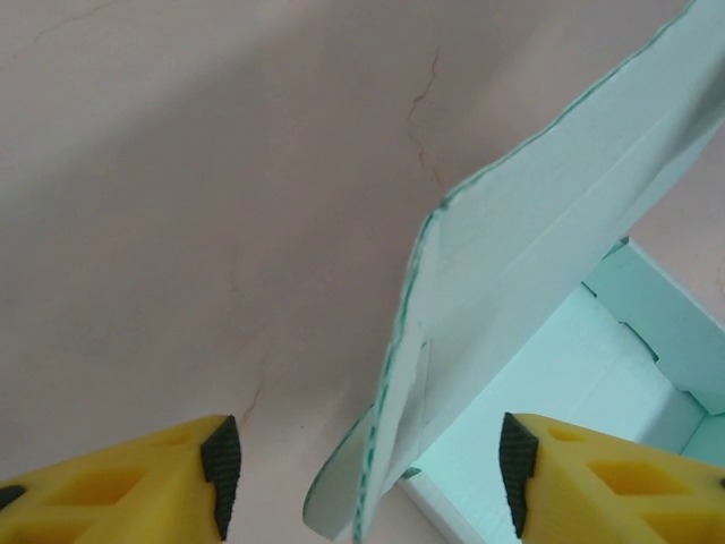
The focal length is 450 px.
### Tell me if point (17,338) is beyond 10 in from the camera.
no

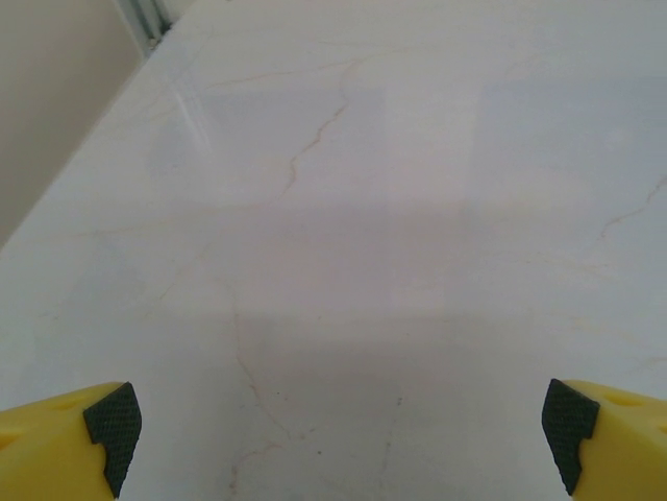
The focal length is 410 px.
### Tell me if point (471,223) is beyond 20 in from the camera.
no

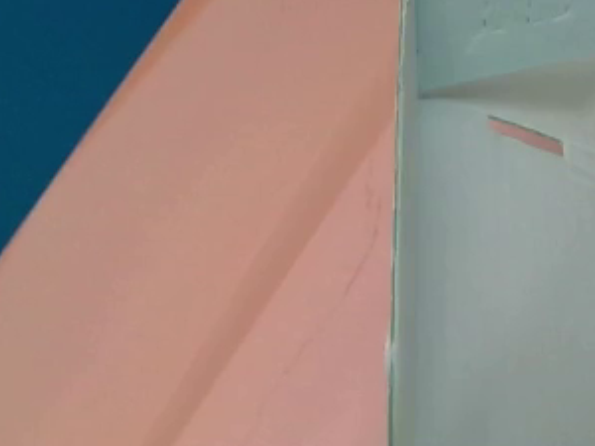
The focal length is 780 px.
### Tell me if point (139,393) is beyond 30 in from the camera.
no

